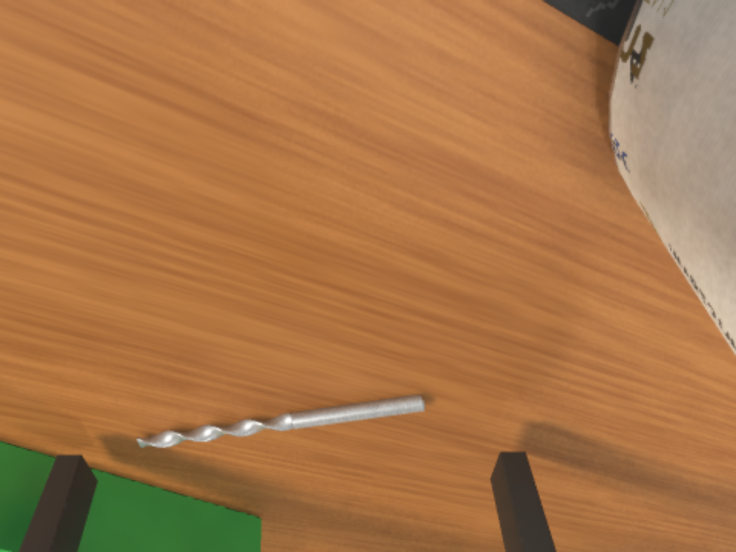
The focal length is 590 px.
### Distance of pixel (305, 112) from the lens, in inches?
3.0 inches

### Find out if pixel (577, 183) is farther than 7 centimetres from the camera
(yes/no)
yes

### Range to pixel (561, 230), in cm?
9.5 centimetres

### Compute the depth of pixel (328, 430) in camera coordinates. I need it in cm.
13.3 centimetres

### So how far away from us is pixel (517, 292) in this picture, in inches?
4.1 inches

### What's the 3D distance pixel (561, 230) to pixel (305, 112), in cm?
4.5 centimetres

